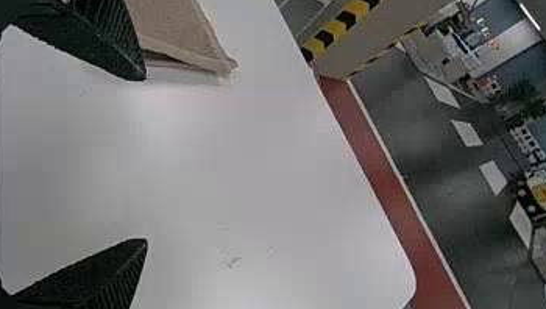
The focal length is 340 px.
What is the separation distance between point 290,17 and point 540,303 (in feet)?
14.748

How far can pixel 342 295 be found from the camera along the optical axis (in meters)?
0.366

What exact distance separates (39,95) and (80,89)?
3.0 cm

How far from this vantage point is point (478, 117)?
8.537 metres

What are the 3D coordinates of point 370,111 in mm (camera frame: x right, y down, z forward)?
(937, -412, 3246)

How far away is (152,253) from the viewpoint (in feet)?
0.804

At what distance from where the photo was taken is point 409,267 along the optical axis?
0.501 m

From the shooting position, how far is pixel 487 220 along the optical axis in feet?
14.084

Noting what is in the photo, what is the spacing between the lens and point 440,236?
2.901 metres

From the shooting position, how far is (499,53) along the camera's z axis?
32.360ft

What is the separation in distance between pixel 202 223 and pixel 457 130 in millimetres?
6558

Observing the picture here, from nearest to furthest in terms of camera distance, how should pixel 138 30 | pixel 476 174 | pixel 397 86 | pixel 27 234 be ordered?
pixel 27 234, pixel 138 30, pixel 397 86, pixel 476 174

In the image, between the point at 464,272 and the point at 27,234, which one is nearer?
the point at 27,234

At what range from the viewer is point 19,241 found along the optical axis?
7.69 inches

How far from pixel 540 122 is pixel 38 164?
14.743 m

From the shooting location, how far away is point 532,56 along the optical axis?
404.55 inches

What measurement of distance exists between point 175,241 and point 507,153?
1108.3 centimetres

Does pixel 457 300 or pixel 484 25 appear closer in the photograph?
pixel 457 300

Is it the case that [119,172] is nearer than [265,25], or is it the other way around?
[119,172]

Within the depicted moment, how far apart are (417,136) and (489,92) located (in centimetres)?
899.6

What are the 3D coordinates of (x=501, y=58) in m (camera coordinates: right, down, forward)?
(6.809, -2.859, 9.933)

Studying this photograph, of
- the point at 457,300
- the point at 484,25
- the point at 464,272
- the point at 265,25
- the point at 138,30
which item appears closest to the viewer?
the point at 138,30

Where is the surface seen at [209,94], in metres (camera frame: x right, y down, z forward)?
(-0.070, -0.066, 0.377)
